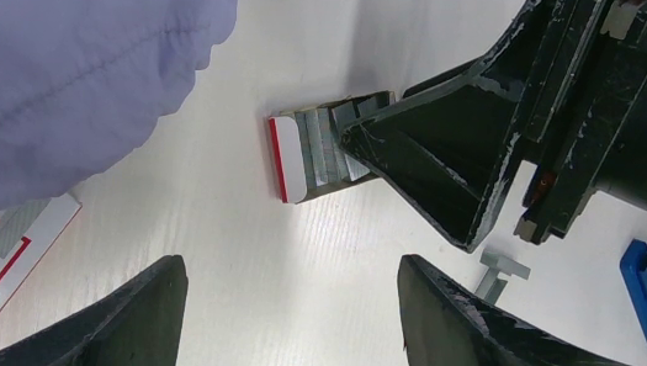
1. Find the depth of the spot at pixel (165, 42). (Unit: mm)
Around 143mm.
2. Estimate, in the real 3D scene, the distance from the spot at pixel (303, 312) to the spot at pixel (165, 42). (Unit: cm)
Around 15.4cm.
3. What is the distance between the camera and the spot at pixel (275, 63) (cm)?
Around 23.7cm.
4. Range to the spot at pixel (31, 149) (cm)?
Around 12.5cm.
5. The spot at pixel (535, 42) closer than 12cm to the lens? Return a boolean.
False
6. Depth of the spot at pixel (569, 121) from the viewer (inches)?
Around 6.8in.
